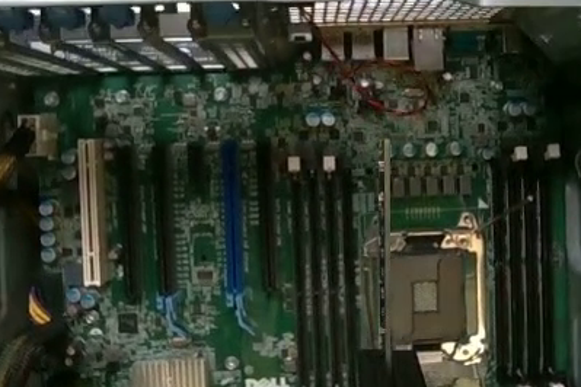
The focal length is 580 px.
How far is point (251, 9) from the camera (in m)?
0.239
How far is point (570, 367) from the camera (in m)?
0.360
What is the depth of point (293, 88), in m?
0.351
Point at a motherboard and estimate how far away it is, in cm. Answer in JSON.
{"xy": [222, 208], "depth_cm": 35.0}
